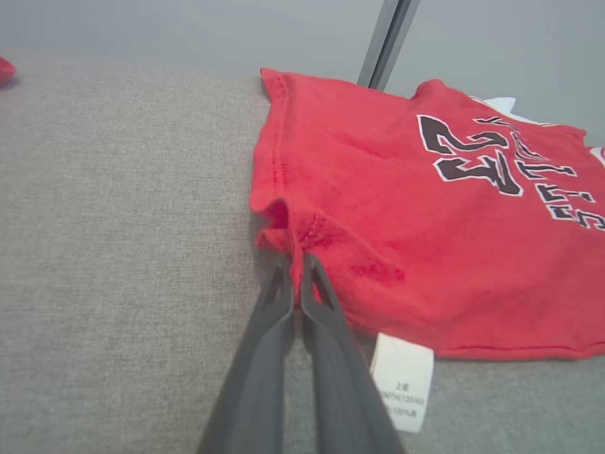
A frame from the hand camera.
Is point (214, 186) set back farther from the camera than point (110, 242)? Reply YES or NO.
YES
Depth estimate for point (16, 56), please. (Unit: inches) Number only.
9.7
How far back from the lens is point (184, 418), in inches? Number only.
4.0
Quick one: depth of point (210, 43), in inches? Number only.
20.6
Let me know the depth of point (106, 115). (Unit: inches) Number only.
7.9
